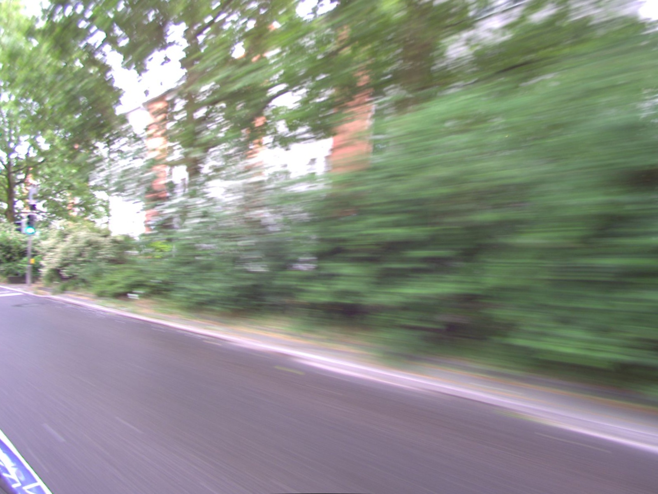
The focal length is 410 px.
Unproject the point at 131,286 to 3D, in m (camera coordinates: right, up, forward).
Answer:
(-4.92, -0.95, 10.17)

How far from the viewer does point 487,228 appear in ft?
15.5

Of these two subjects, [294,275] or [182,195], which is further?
[182,195]

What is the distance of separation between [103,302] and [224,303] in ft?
18.5

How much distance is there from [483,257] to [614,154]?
162 centimetres

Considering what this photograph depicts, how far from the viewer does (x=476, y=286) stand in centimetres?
418

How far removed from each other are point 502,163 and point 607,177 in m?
0.86

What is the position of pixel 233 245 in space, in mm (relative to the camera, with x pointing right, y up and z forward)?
(-1675, 33, 7179)

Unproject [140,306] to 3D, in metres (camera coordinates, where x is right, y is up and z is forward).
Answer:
(-4.50, -1.39, 9.74)

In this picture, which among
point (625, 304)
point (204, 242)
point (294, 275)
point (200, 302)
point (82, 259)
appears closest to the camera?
point (625, 304)

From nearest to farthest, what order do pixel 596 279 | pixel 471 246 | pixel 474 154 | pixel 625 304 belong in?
pixel 625 304 < pixel 596 279 < pixel 474 154 < pixel 471 246

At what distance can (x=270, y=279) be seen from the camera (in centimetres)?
793

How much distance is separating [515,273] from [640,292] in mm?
1004

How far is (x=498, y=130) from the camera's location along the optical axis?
405 cm

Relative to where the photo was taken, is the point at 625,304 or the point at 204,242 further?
the point at 204,242

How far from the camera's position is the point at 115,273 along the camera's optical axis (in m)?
12.3

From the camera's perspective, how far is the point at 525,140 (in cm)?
446

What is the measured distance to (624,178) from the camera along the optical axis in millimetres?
3412

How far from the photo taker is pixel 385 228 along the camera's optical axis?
489 cm

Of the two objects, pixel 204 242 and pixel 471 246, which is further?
pixel 204 242

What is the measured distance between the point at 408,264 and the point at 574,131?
7.58 ft

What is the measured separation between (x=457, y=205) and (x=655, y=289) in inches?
70.3

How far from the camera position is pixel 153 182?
29.5ft
